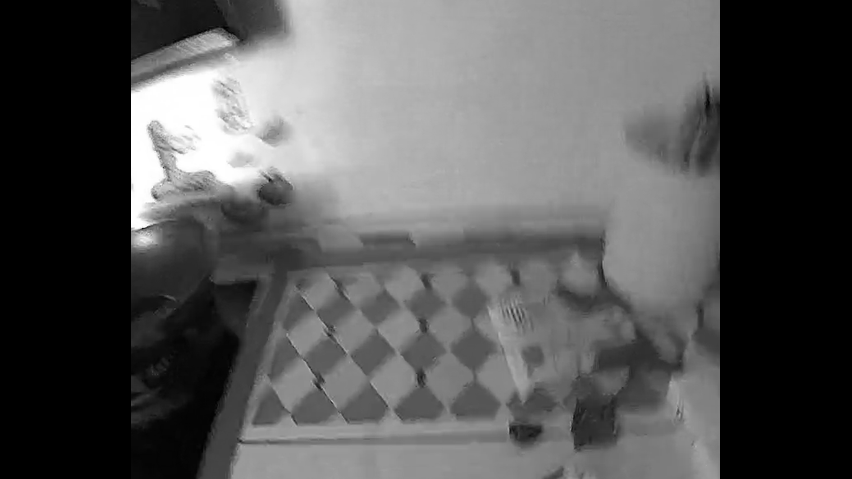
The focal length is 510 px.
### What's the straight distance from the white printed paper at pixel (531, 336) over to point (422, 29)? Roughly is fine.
approx. 0.38m

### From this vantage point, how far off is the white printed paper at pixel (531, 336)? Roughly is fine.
approx. 0.51m

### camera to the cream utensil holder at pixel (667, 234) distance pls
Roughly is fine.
approx. 0.50m

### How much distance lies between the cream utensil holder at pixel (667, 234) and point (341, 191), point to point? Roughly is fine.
approx. 0.43m

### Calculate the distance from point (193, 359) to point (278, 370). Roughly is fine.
approx. 0.13m

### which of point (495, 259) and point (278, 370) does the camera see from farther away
point (495, 259)

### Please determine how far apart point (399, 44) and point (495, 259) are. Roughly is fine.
approx. 0.30m

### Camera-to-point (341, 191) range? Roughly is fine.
approx. 0.70m

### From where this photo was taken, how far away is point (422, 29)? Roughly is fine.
approx. 0.56m

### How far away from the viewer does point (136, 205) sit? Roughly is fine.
approx. 0.72m

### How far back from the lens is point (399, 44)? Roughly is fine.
approx. 0.58m

